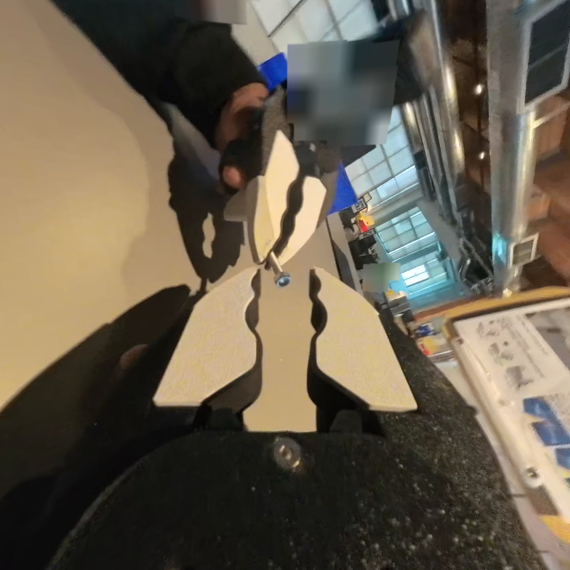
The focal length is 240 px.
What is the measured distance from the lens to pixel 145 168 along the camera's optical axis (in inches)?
7.61

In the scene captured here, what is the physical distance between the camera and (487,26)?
1.94m

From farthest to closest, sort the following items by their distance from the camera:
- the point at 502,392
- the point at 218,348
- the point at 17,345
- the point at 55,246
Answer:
the point at 502,392
the point at 55,246
the point at 17,345
the point at 218,348

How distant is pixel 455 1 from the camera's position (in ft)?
10.24

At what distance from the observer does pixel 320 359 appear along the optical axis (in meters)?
0.07

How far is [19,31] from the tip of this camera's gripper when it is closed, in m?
0.22

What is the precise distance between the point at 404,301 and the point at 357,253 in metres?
1.13

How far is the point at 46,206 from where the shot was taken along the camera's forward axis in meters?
0.12

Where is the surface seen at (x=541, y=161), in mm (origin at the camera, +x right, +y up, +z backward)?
(3452, 1663, -3217)

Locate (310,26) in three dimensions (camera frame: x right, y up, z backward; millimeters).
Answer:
(495, 5043, -4666)

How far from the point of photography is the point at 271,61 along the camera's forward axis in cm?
49.3

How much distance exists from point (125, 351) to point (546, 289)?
0.66 m

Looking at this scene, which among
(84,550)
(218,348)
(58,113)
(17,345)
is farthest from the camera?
(58,113)

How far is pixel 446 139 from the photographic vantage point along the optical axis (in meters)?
4.60

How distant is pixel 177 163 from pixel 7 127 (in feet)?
0.38

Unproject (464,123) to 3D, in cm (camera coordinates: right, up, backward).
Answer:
(324.0, 291.4, -431.1)

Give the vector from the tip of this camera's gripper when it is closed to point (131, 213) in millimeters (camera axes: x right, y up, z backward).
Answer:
(-105, 38, -22)

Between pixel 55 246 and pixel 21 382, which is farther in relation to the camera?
pixel 55 246

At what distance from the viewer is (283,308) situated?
284 millimetres

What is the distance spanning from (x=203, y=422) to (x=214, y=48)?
0.866ft

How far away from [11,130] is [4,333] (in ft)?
0.36

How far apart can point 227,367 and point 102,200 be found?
15.0 cm

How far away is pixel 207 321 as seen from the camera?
86mm

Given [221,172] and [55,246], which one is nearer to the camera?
[55,246]

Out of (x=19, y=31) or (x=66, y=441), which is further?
(x=19, y=31)

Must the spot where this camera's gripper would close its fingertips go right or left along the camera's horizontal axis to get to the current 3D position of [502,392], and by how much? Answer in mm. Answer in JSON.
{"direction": "right", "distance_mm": 351}

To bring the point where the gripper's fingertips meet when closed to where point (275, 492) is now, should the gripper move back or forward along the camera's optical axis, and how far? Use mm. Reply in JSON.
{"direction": "back", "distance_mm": 100}
